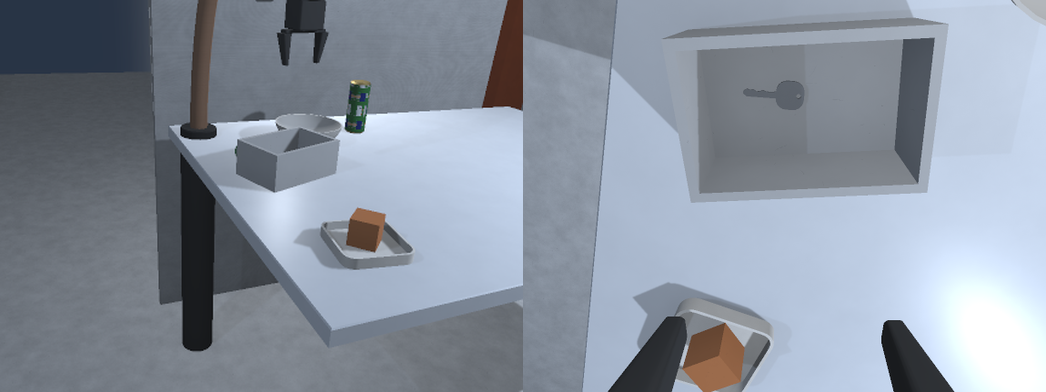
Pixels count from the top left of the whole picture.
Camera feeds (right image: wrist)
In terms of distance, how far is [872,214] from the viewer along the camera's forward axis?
38.0cm

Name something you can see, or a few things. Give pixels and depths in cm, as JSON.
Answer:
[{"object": "cube", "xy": [714, 358], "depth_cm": 40.7}, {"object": "tray", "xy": [747, 338], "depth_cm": 45.7}, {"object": "key", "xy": [782, 94], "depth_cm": 32.1}, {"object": "bin", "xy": [837, 122], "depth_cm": 33.4}]

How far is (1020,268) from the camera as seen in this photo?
41.0 centimetres

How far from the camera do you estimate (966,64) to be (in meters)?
0.314

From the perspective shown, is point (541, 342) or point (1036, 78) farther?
point (541, 342)

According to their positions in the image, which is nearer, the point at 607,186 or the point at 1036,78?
the point at 1036,78

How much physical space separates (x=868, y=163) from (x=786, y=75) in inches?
3.94

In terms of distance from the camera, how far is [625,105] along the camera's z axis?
33.2cm

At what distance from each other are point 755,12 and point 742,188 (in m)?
0.137

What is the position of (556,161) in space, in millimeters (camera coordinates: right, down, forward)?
(-627, -95, 1064)

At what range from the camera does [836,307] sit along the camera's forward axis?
0.437m

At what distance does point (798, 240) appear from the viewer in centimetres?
39.6

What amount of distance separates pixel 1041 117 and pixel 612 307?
0.472 meters

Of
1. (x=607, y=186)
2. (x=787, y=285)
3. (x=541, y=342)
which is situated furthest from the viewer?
(x=541, y=342)

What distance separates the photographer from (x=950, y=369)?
1.585 feet

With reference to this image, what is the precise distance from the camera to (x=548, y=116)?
1.005 metres

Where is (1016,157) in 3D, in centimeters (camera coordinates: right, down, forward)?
(21.2, -3.5, 35.2)

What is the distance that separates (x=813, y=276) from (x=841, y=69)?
0.217 meters
